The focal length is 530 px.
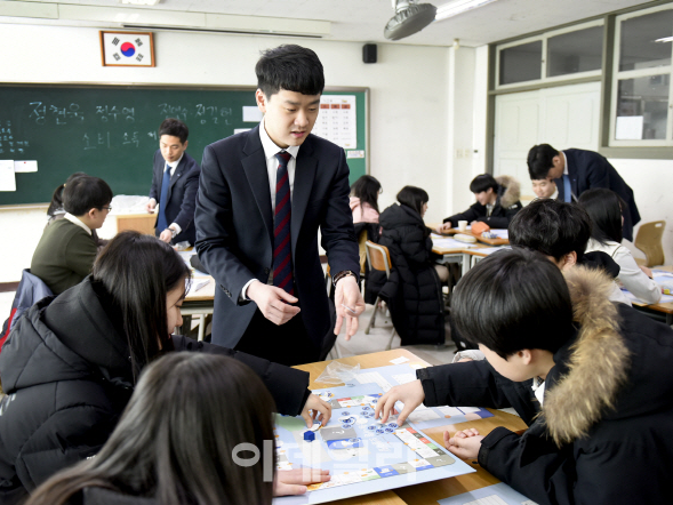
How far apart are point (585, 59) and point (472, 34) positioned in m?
1.27

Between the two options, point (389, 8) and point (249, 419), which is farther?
point (389, 8)

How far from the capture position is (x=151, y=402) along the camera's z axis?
58cm

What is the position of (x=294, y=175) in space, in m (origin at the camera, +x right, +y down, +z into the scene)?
(-0.13, -0.23, 1.60)

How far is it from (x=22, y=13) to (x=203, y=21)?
61.8 inches

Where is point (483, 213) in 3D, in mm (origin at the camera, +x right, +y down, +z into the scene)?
(1447, -388, 5241)

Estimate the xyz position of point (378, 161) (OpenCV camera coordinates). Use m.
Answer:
(0.52, -1.13, 6.61)

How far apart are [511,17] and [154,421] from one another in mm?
5801

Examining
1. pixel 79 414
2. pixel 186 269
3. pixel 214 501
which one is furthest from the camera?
pixel 186 269

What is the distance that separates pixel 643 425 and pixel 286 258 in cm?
100

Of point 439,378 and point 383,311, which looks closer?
point 439,378

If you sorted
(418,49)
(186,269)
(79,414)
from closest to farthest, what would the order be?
(79,414) → (186,269) → (418,49)

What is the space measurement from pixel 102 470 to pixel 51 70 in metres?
5.54

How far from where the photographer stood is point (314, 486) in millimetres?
981

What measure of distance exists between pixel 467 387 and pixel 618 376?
1.62 ft

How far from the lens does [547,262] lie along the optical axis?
97 cm

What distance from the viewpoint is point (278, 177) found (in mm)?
1589

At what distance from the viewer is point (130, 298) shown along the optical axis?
1.02 meters

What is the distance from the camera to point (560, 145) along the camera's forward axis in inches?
235

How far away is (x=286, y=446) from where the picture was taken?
1132mm

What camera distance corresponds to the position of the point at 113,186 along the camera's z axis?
215 inches

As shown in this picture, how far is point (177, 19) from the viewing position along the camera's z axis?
5.05 meters

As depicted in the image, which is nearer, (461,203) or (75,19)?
(75,19)
